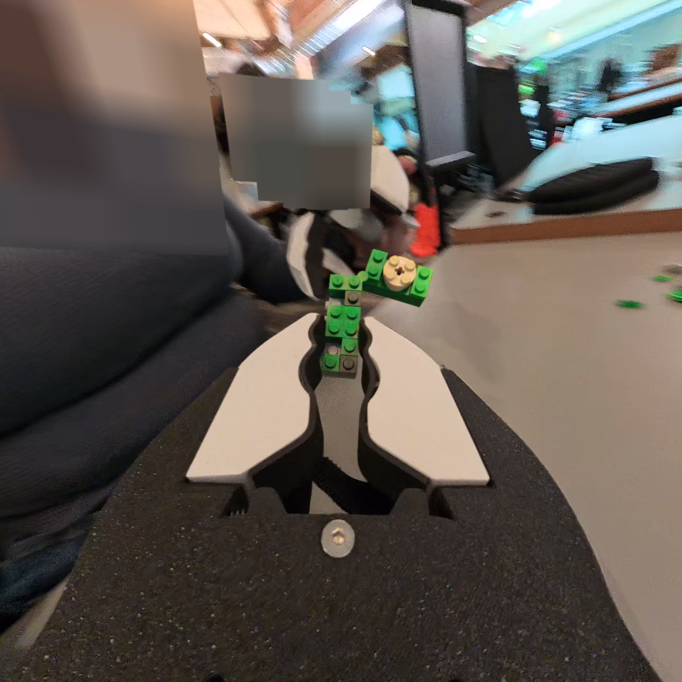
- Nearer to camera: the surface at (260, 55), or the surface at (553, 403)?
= surface at (553, 403)
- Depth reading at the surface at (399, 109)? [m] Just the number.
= 4.39
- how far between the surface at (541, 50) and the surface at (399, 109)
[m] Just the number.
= 2.48
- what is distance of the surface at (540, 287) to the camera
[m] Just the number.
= 0.35
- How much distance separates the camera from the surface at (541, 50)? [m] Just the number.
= 4.49
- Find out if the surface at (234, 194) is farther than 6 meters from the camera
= No
